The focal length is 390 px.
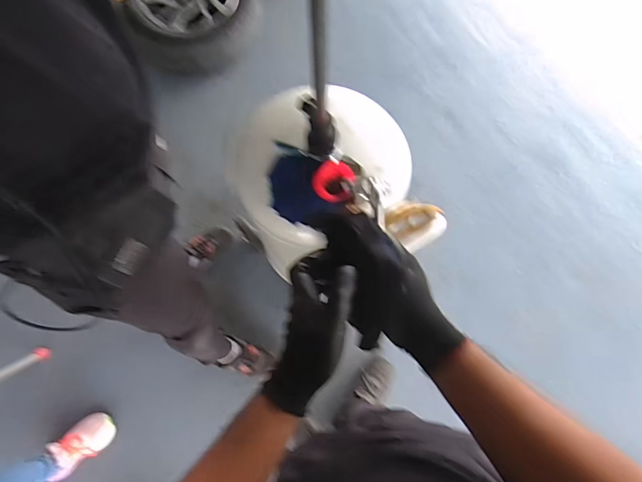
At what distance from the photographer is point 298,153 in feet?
2.510

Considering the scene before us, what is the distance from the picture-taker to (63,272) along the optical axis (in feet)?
1.741

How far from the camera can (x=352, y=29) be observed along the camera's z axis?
187.3 centimetres

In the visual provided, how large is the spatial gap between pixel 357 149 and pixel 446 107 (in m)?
1.144

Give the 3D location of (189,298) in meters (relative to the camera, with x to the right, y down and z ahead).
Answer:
(-0.284, 0.124, 0.834)

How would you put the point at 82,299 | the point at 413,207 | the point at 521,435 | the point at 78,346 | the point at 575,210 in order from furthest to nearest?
the point at 575,210
the point at 78,346
the point at 413,207
the point at 82,299
the point at 521,435

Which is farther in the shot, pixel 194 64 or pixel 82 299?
pixel 194 64

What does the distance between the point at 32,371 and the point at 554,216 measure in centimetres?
199.9

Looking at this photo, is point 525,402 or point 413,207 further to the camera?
point 413,207

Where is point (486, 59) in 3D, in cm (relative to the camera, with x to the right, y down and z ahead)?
(81.2, -89.2, 189.6)

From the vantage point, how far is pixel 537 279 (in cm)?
151.8

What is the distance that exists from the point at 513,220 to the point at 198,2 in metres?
1.767

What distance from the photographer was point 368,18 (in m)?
1.904

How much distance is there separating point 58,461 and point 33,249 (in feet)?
3.242

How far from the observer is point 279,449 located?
370mm

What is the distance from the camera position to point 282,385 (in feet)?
1.233

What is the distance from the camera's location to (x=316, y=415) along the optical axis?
130.9 cm

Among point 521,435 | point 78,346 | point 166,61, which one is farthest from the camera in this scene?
point 166,61

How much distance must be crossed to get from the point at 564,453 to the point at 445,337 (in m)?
0.128

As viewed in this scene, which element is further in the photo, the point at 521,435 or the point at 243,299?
the point at 243,299

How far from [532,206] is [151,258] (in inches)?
58.61

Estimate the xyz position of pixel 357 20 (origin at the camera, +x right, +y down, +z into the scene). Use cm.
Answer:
(17.9, -107.6, 188.9)

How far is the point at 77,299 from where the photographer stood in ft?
1.917
